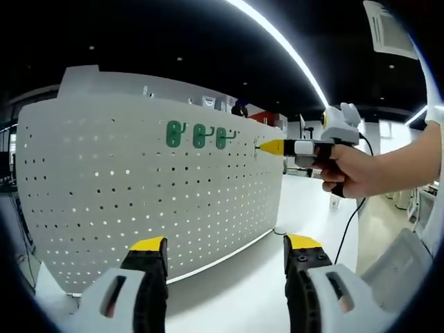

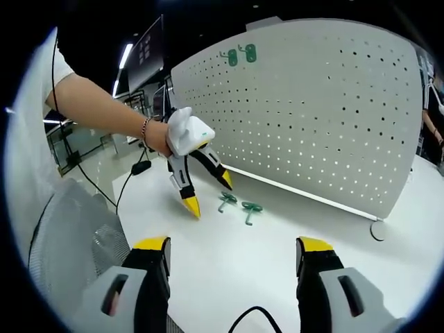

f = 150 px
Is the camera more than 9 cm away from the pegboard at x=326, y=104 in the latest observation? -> yes
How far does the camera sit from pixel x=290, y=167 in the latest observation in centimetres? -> 30.7 cm
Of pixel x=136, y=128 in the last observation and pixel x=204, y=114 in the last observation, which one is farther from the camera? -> pixel x=204, y=114 in the last observation
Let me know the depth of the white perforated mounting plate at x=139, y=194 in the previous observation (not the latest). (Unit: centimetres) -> 20.1 cm
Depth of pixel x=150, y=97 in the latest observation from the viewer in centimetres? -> 369.9 cm
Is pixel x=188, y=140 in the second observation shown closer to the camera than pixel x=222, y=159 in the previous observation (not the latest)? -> yes
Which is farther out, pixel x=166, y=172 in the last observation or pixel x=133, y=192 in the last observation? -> pixel x=166, y=172 in the last observation
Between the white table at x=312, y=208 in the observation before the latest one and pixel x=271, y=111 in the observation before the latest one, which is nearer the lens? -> the white table at x=312, y=208 in the observation before the latest one
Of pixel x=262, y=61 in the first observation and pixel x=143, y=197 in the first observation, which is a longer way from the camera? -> pixel x=262, y=61 in the first observation
